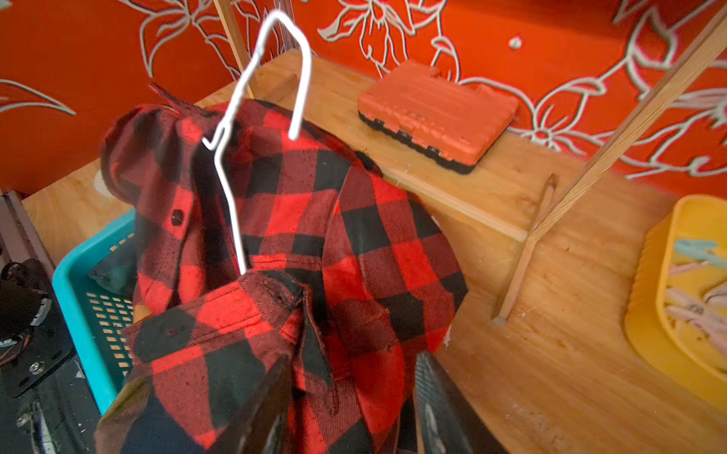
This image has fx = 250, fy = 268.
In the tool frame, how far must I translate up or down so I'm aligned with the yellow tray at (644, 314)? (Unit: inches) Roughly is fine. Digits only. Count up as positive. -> -5
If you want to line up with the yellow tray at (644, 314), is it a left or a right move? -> right
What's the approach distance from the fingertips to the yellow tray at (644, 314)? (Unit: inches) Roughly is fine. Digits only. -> 6
